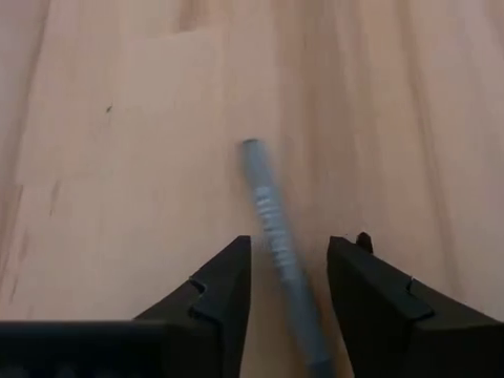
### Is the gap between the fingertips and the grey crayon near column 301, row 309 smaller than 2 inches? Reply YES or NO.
YES

